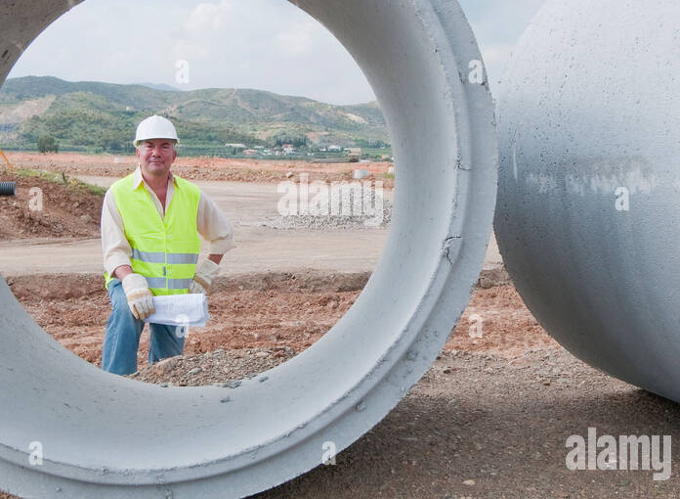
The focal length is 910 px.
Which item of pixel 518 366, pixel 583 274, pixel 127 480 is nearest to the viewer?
pixel 127 480

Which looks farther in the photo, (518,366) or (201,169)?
(201,169)

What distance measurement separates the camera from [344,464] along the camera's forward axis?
12.1 feet

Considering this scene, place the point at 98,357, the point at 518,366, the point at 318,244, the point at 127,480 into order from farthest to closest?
the point at 318,244, the point at 98,357, the point at 518,366, the point at 127,480

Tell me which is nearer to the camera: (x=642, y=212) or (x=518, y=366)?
(x=642, y=212)

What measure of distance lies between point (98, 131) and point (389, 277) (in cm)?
6484

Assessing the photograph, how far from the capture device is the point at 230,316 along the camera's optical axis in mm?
8048

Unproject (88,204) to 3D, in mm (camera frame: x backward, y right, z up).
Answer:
(-14392, -3976, 702)

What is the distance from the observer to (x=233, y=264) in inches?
399

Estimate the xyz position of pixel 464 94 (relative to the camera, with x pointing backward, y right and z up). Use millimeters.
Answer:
(-3076, 419, 521)

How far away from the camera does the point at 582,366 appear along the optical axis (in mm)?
5284

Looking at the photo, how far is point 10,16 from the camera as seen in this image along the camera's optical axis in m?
4.08

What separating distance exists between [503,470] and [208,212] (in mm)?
2245

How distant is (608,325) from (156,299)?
7.60 feet

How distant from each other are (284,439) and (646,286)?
1.45 metres

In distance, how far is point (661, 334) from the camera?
11.4 feet

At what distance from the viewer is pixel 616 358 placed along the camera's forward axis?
4.02 meters

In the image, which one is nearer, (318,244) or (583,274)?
(583,274)

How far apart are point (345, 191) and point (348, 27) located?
15.1m

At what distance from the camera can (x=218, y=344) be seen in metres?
6.74

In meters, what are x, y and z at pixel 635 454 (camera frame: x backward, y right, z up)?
(-3.83, 1.23, -0.85)

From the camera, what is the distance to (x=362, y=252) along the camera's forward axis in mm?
11215

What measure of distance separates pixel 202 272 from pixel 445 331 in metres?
2.17
